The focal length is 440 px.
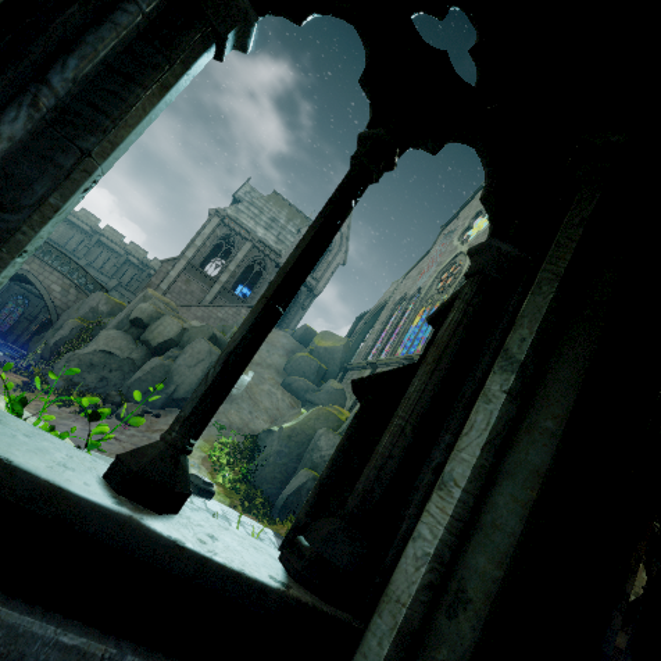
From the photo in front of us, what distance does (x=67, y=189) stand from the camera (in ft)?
6.43

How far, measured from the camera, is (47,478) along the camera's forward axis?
5.06 ft

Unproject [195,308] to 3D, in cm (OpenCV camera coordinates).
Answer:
(-1057, -161, 3651)

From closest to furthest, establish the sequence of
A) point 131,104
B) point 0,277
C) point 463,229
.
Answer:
point 0,277 → point 131,104 → point 463,229

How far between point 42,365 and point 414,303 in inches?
969

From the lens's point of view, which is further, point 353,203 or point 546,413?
point 353,203

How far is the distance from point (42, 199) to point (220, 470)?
18.0m

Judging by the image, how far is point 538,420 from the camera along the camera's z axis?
6.12ft

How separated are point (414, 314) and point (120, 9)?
99.1 feet

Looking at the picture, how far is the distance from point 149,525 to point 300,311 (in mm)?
40345

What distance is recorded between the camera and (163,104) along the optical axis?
2220mm

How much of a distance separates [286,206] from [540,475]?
45793 mm

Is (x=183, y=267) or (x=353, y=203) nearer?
(x=353, y=203)

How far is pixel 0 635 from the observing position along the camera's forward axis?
1411mm

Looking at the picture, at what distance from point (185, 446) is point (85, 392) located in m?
23.3

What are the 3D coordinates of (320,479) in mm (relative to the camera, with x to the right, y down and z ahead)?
(-63, 1074, 3137)

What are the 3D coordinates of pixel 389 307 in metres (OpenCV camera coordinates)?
(5.07, -1.85, 36.93)

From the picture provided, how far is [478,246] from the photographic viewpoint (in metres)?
2.75

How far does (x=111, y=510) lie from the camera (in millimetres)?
1583

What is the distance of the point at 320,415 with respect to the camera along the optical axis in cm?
2104

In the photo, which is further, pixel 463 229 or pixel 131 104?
pixel 463 229

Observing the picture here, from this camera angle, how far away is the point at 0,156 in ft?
5.67

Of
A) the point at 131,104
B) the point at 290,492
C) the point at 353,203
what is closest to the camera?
the point at 131,104
